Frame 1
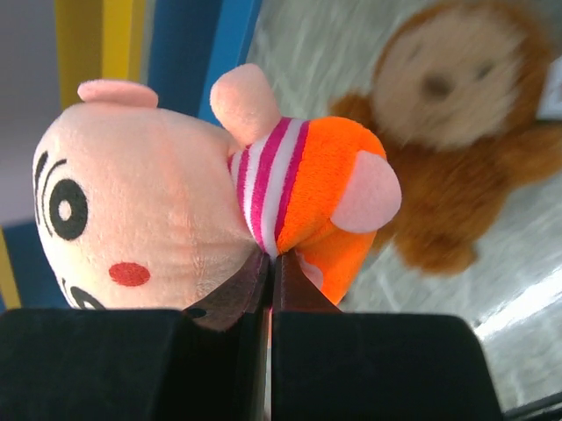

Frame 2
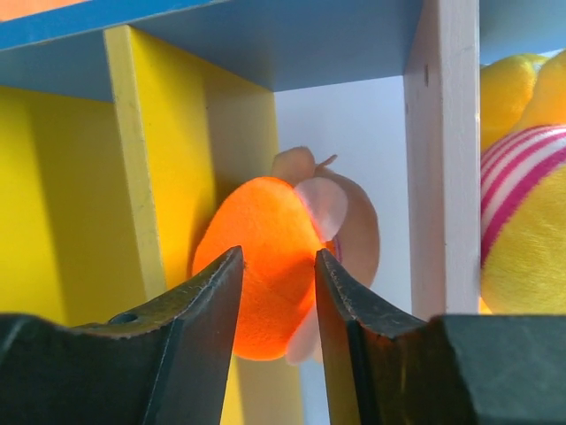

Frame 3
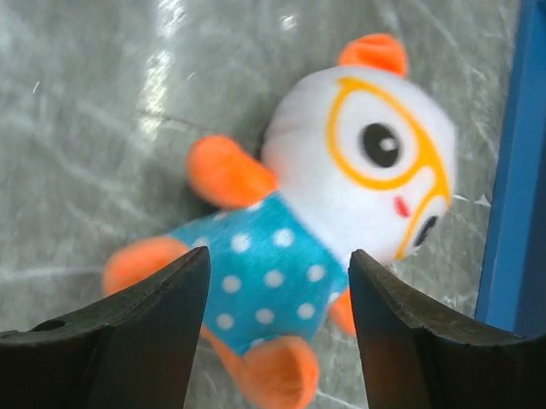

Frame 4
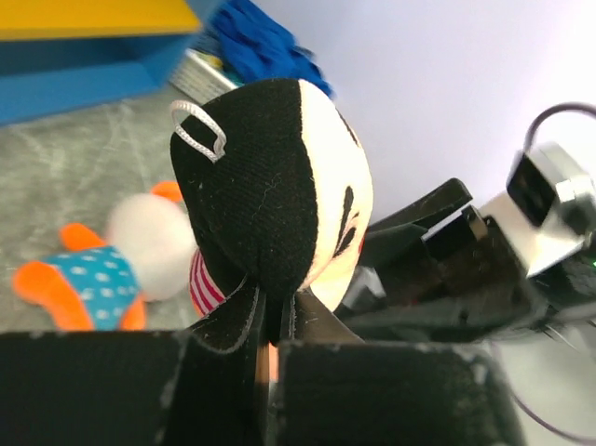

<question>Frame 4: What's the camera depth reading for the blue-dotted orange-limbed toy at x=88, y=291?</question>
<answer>308 mm.</answer>
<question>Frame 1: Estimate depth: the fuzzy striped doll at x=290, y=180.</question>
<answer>Somewhere near 122 mm.</answer>
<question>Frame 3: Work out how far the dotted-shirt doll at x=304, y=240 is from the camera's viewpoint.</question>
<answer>Its depth is about 169 mm.</answer>
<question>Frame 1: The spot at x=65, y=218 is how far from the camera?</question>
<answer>About 122 mm.</answer>
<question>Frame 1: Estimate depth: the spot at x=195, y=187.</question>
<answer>Approximately 123 mm.</answer>
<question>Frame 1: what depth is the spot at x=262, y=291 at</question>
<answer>The camera is 94 mm from the spot at x=262, y=291.</answer>
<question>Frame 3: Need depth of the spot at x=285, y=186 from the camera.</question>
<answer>174 mm or so.</answer>
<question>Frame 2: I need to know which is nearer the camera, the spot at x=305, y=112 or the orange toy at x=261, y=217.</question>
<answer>The orange toy at x=261, y=217 is closer.</answer>
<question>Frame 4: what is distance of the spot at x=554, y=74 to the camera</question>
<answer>599 mm.</answer>
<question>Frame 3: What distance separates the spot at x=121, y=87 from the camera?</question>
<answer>I'd say 192 mm.</answer>
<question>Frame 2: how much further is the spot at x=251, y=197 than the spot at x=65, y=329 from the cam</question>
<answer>123 mm behind.</answer>
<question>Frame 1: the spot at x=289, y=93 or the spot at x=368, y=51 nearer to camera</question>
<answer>The spot at x=368, y=51 is nearer.</answer>
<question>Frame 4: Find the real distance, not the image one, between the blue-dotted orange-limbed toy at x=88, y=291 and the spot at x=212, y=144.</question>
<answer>That's roughly 254 mm.</answer>
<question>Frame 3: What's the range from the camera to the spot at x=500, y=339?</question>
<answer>About 61 mm from the camera.</answer>
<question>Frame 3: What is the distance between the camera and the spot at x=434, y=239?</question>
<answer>The depth is 318 mm.</answer>
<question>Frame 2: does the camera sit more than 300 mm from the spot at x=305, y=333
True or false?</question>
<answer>false</answer>
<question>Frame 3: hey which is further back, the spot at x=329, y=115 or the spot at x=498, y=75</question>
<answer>The spot at x=498, y=75 is the more distant one.</answer>
